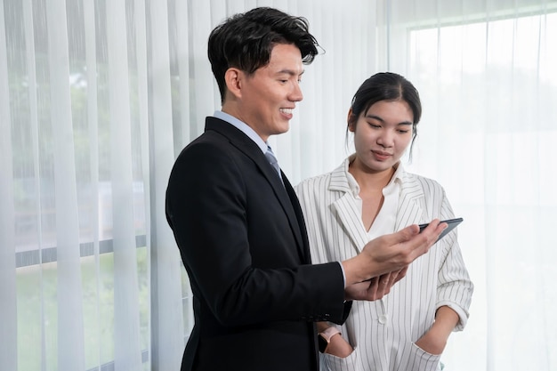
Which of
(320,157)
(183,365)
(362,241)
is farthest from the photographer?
(320,157)

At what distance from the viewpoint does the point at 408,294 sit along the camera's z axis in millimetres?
1537

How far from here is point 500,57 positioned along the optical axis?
9.06 feet

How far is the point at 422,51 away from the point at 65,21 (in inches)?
83.1

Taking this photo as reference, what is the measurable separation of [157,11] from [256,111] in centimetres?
76

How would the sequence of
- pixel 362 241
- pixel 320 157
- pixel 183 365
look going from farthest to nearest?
pixel 320 157
pixel 362 241
pixel 183 365

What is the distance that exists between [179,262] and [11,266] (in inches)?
24.0

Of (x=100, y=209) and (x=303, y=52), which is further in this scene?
(x=100, y=209)

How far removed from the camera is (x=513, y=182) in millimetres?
2750

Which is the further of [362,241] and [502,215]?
[502,215]

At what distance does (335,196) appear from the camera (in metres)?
1.60

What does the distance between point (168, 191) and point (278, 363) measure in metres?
0.43

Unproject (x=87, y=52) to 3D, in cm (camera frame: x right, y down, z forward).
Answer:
(-53, -37, 146)

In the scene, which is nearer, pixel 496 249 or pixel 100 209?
pixel 100 209

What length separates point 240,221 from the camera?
3.17ft

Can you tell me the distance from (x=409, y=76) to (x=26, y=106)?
2.21 meters

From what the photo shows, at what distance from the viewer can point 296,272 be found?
0.98 metres

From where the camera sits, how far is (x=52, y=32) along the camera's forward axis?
1.37m

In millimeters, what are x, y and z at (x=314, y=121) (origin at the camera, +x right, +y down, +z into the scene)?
(176, -313, 2559)

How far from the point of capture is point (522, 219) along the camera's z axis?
108 inches

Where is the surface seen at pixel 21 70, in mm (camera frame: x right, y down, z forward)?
(-643, -288, 1313)

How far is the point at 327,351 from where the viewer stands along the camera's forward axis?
150 cm

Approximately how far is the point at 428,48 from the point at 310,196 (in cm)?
171
